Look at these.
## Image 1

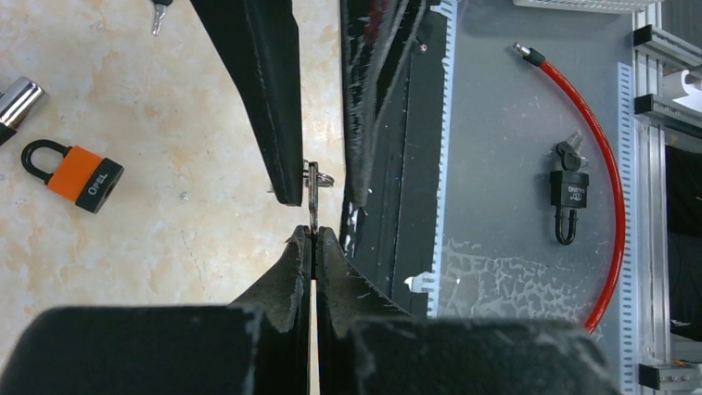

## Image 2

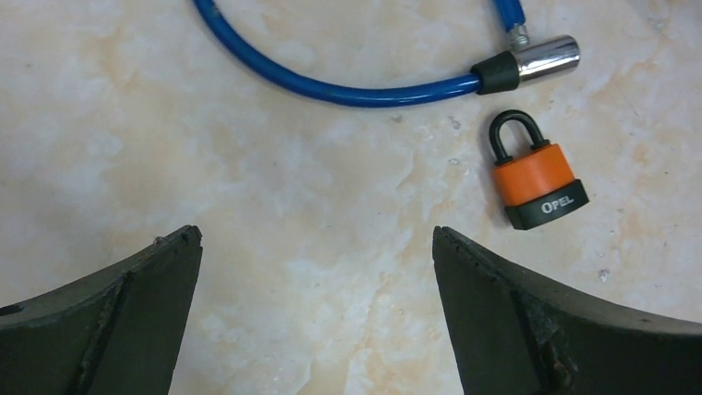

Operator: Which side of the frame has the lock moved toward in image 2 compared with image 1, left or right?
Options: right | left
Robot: right
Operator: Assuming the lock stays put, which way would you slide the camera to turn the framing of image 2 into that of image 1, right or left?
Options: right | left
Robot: right
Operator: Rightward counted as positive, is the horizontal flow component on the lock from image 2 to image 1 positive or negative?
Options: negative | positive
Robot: negative
